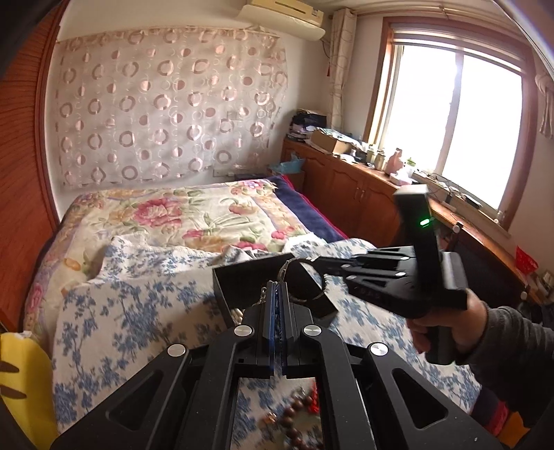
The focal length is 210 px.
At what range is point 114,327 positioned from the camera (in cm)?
21.6

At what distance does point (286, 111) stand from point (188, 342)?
229.1 cm

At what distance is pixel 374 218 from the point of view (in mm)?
1438

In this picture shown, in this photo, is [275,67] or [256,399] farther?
[275,67]

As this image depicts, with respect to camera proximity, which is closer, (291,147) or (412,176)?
(412,176)

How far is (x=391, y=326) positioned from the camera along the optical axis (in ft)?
0.997

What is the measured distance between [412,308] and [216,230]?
0.892m

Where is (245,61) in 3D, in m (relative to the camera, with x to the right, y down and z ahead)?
(-0.289, -1.616, 1.476)

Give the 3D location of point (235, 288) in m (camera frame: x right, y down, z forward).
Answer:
(-0.062, 0.079, 0.309)

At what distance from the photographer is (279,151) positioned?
2221mm

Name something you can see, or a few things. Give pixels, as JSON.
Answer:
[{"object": "bangle", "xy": [305, 280]}, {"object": "yellow pillow", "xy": [21, 377]}, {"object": "thin chain", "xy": [262, 294]}]

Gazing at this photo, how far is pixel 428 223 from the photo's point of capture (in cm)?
13.4

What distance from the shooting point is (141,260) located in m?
0.660

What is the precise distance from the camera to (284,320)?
3.60 inches

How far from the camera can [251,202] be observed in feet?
4.007

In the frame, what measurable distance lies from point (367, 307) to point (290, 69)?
2.301 metres

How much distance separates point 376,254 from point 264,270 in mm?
168

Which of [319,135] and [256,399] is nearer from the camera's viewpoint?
[256,399]
